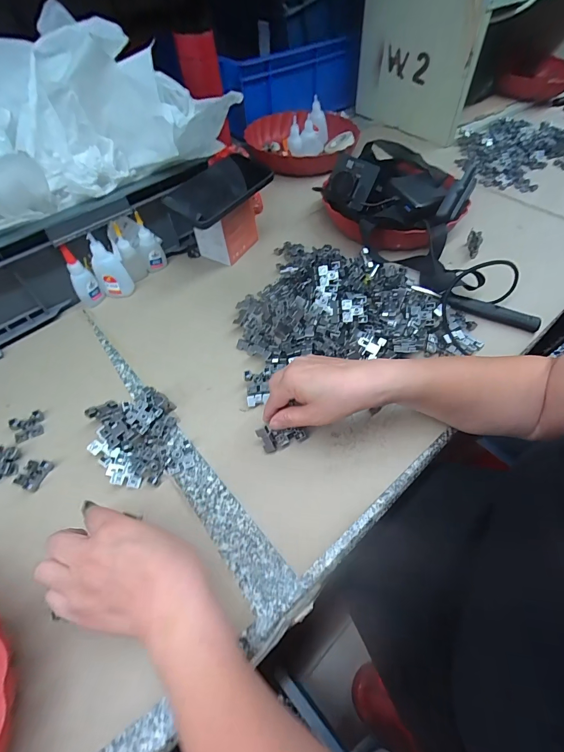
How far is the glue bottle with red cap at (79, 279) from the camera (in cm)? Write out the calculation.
Edge pixels: (63, 244), (96, 306)
True span: about 9.7 cm
Span in the image = sqrt((96 - 63)^2 + (306 - 244)^2) = 70 px
Focal length: about 350 px
Depth = focal length * true span / span in the image = 350 * 9.7 / 70 = 48.5 cm
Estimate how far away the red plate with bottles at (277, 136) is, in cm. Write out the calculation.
Edge pixels: (243, 138), (359, 138)
True span: about 25.4 cm
Span in the image = 359 - 243 = 116 px
Depth = focal length * true span / span in the image = 350 * 25.4 / 116 = 76.6 cm
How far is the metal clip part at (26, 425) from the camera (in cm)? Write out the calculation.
Edge pixels: (9, 428), (44, 414)
True span: about 4.4 cm
Span in the image = sqrt((44 - 9)^2 + (428 - 414)^2) = 38 px
Depth = focal length * true span / span in the image = 350 * 4.4 / 38 = 40.5 cm
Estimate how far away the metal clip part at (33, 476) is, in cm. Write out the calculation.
Edge pixels: (44, 460), (22, 489)
True span: about 3.8 cm
Span in the image = sqrt((44 - 22)^2 + (489 - 460)^2) = 36 px
Depth = focal length * true span / span in the image = 350 * 3.8 / 36 = 36.9 cm
